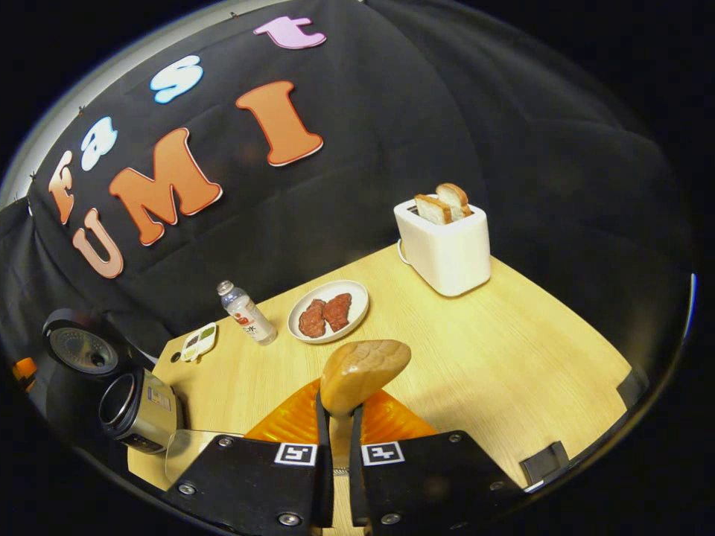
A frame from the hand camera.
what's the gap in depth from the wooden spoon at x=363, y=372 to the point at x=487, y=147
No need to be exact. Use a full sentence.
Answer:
The depth offset of the point at x=487, y=147 relative to the wooden spoon at x=363, y=372 is 48 centimetres.
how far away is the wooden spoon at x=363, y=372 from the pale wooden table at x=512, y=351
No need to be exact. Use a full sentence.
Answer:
Between the pale wooden table at x=512, y=351 and the wooden spoon at x=363, y=372, the distance is 32 centimetres.
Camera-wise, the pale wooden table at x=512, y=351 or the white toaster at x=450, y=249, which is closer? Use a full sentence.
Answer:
Between the pale wooden table at x=512, y=351 and the white toaster at x=450, y=249, the one that comes first in depth is the pale wooden table.
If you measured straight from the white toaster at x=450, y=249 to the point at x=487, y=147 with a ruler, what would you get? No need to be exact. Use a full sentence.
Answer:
The distance of the white toaster at x=450, y=249 from the point at x=487, y=147 is about 51 centimetres.
